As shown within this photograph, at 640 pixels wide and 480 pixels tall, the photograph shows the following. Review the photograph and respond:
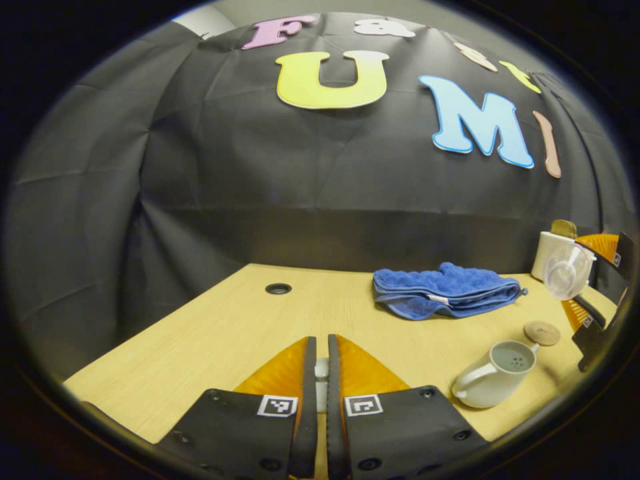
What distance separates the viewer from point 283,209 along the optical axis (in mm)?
565

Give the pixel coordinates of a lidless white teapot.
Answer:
[497, 373]

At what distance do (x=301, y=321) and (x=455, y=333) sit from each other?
0.907 feet

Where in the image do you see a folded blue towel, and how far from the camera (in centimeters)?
[447,290], 38.4 centimeters

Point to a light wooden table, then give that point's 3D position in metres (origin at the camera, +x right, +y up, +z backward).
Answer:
[241, 327], at (-0.134, -0.166, -0.316)

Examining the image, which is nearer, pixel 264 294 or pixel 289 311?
pixel 289 311

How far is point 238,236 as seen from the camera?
24.21 inches

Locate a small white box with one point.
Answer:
[547,248]

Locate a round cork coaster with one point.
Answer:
(541, 332)

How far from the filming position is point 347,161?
0.52 metres

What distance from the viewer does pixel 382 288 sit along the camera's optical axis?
16.47 inches

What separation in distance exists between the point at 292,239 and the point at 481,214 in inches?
21.86

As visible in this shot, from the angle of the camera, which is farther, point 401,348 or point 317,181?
point 317,181

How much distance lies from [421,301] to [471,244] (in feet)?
1.02

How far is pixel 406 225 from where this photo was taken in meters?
0.53

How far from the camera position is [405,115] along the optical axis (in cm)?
46.5

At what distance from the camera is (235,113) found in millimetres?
505

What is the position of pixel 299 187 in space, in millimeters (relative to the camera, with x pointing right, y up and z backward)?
(-55, 159, -544)

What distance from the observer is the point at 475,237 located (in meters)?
0.50

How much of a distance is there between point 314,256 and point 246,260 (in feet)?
0.73

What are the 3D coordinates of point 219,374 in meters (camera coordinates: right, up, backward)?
(-0.127, -0.189, -0.194)

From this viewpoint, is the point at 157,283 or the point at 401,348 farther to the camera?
the point at 157,283
